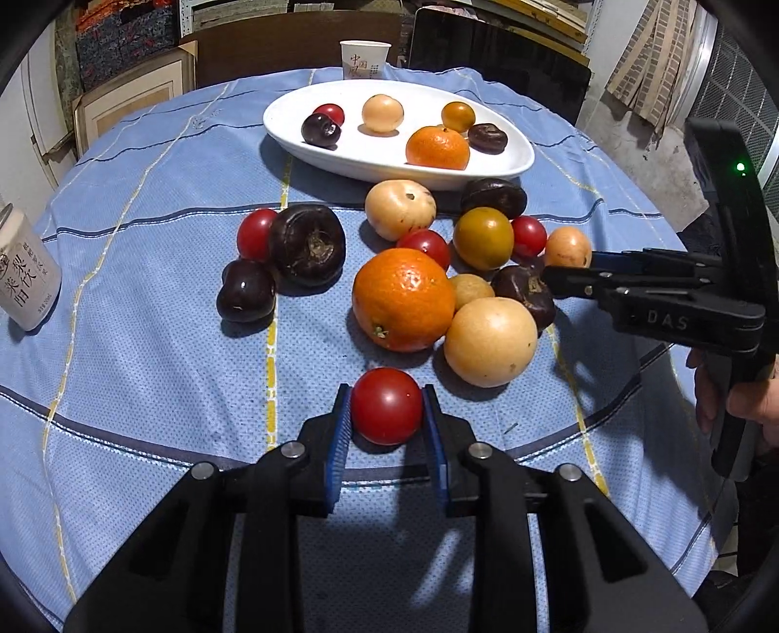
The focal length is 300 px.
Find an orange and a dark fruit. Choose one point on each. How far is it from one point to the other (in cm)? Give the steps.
Orange: at (401, 293), depth ≈ 11.5 cm
Dark fruit: at (306, 240), depth ≈ 13.9 cm
Offset in the image plane ≈ 5.3 cm
Depth offset = 13.9 - 11.5 = 2.4 cm
Straight-line distance = √(offset in the image plane² + depth offset²) = √(5.3² + 2.4²) = 5.8 cm
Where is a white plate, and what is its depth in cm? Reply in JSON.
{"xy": [344, 161], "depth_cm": 16.6}
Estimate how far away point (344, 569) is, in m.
0.09
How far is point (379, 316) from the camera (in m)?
0.12
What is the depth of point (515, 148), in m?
0.25
